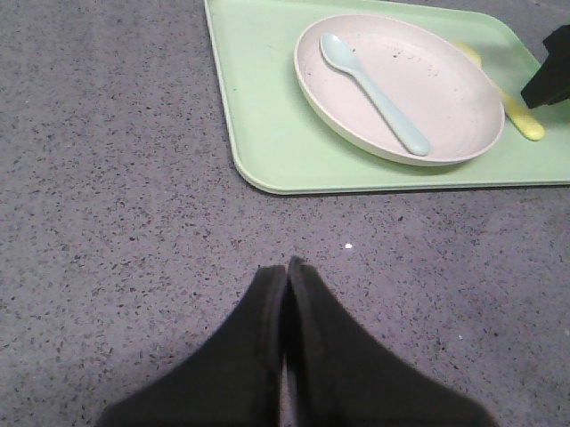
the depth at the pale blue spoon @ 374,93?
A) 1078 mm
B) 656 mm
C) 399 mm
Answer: C) 399 mm
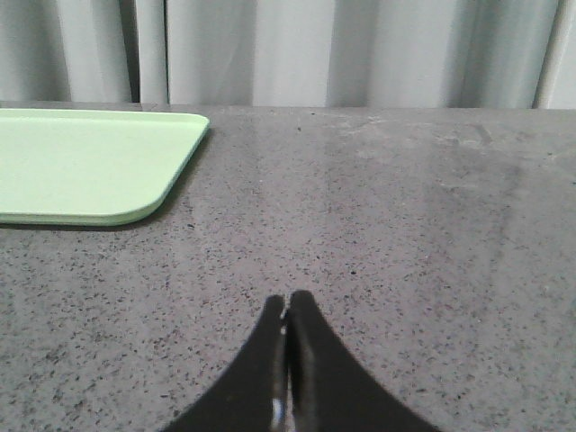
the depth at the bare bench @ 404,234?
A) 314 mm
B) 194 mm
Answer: A) 314 mm
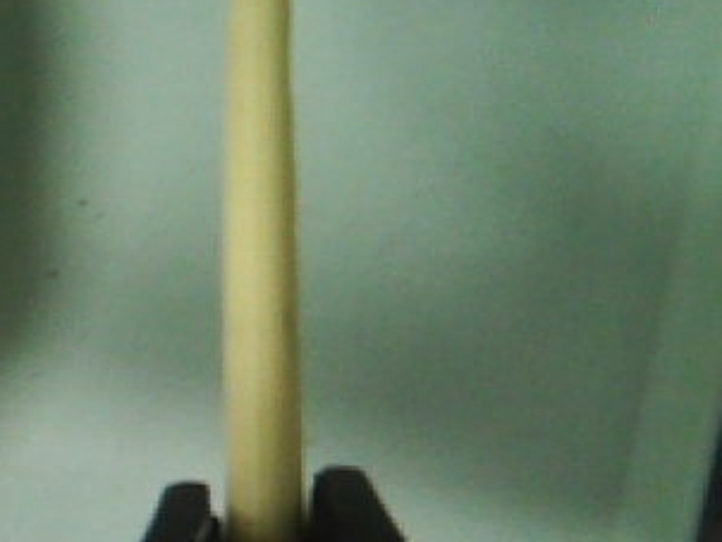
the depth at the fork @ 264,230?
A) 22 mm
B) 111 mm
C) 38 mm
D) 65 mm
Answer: B) 111 mm
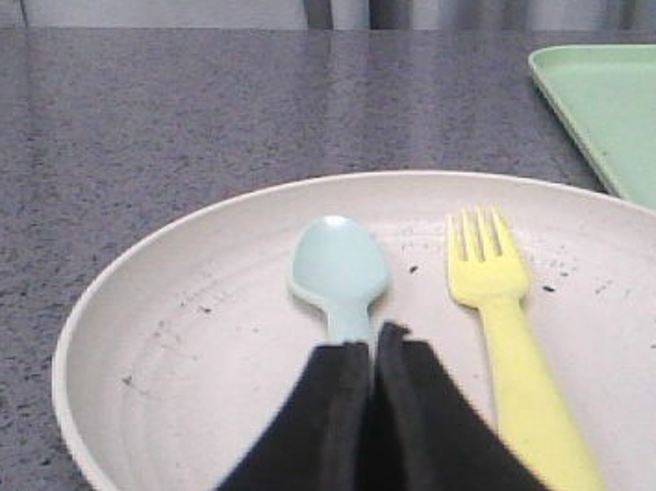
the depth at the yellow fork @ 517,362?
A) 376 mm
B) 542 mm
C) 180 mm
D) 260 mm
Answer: D) 260 mm
